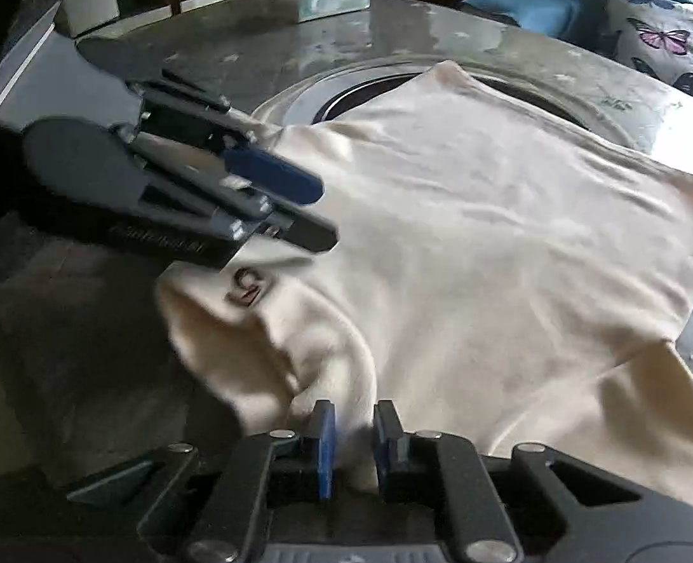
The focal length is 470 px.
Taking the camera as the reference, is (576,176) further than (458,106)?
No

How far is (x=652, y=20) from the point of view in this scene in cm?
112.7

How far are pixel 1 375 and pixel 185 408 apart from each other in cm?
11.7

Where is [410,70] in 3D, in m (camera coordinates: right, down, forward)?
(0.064, -0.214, 0.443)

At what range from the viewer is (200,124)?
211 mm

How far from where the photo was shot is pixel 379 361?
193 millimetres

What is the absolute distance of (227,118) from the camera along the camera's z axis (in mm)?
221

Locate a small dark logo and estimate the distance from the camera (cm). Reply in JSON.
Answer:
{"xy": [247, 288], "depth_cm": 20.7}

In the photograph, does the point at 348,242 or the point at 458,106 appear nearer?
the point at 348,242

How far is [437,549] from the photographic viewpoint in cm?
5.5

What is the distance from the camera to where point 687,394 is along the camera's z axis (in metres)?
0.165

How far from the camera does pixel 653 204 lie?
0.909 ft

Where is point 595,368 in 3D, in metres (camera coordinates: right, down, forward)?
(0.110, 0.038, 0.185)

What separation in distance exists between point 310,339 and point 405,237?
9.8cm

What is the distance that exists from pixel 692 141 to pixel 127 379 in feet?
1.681

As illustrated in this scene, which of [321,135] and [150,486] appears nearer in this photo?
[150,486]

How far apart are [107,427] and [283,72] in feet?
1.252

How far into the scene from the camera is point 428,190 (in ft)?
0.949
